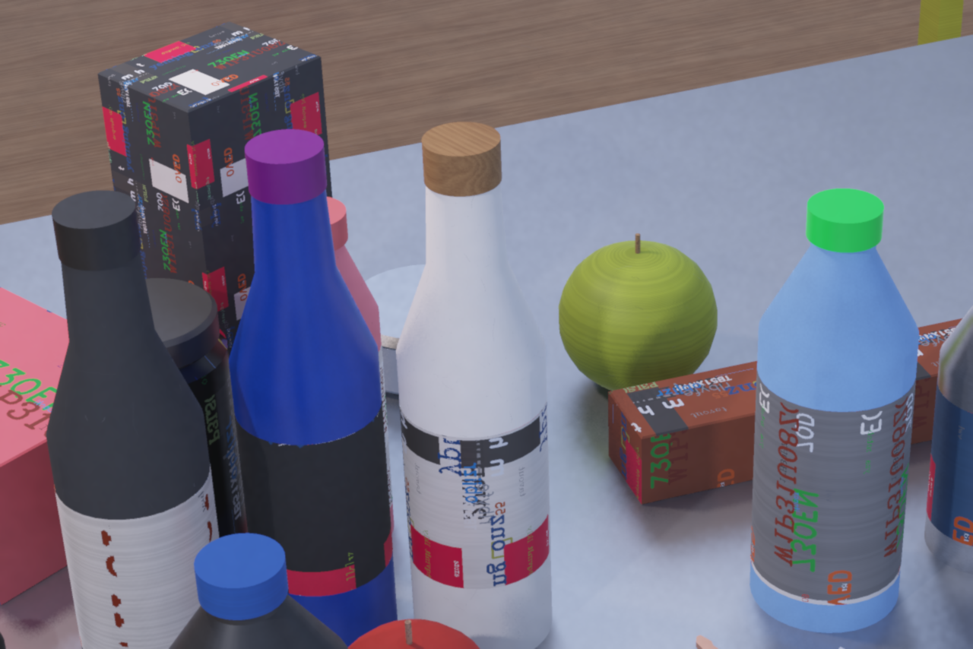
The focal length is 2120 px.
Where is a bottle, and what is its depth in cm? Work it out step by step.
Pixel: (833, 427)
Edge pixels: (755, 405), (912, 415)
Apparent size = √((912 − 755)² + (415 − 405)²) = 157 px
Real size ≈ 6.4 cm
Distance from the camera = focal length × real size ÷ apparent size = 2120 × 6.4 ÷ 157 = 86.4 cm
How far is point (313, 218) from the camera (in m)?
0.808
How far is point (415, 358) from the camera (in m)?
0.834
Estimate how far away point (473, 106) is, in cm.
316.1
